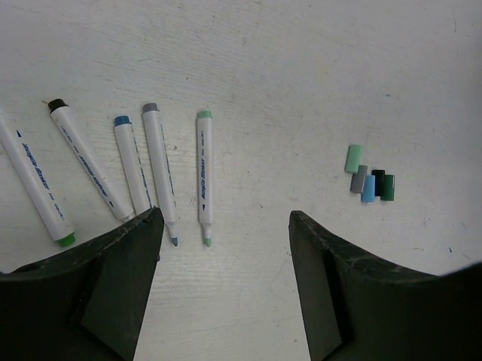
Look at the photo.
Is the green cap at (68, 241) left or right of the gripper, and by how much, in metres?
For the green cap at (68, 241): 0.109m left.

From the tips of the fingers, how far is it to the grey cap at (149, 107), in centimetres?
I estimate 12.0cm.

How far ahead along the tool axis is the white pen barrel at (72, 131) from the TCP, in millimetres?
Something like 70mm.

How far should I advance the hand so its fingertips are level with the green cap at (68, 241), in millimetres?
I'd say 14mm.

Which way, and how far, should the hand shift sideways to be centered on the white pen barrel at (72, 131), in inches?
Something like 4.1in left.

